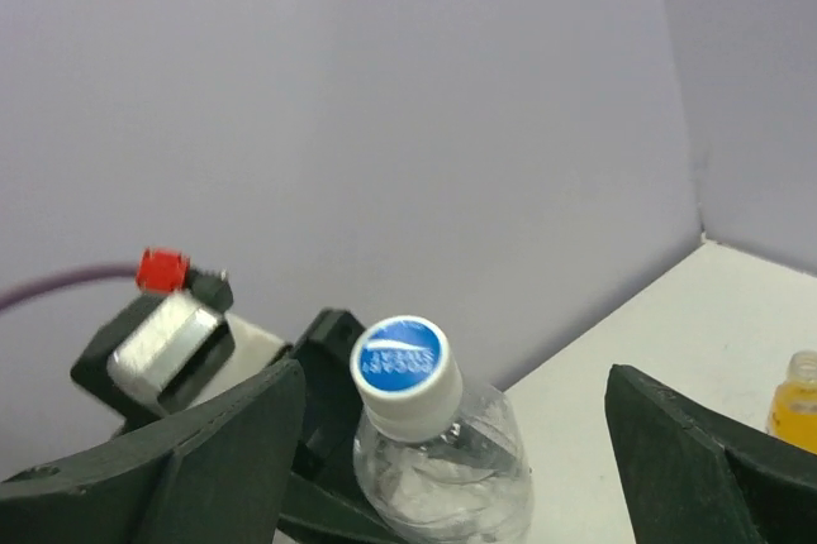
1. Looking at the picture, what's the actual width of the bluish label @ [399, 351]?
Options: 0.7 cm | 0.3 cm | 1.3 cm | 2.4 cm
2.4 cm
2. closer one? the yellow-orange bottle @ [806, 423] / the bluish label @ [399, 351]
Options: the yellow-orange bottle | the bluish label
the bluish label
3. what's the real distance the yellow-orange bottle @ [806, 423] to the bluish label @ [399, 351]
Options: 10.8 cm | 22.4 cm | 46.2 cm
46.2 cm
